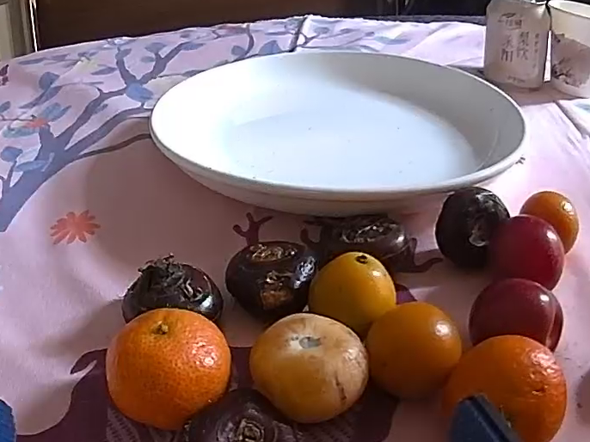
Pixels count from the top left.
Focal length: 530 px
Operator: Before the grasp: does the orange @ <168, 364> fit within a 6 cm grip aperture? Return a boolean.
Robot: True
Operator: Check which of the orange @ <168, 364> and the white plate @ <316, 131> is farther from the camera. Tell me briefly.
Robot: The white plate is further.
